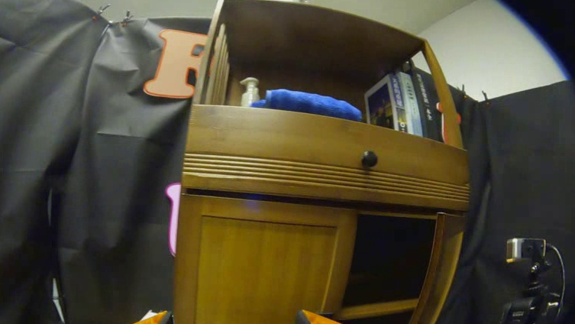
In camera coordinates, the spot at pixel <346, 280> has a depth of 353 millimeters.
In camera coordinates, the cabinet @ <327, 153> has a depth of 372 millimeters.
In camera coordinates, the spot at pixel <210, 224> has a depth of 330 millimeters.
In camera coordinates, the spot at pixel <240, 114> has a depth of 370 millimeters.
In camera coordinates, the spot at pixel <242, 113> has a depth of 371 millimeters.
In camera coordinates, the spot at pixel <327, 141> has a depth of 378 millimeters.
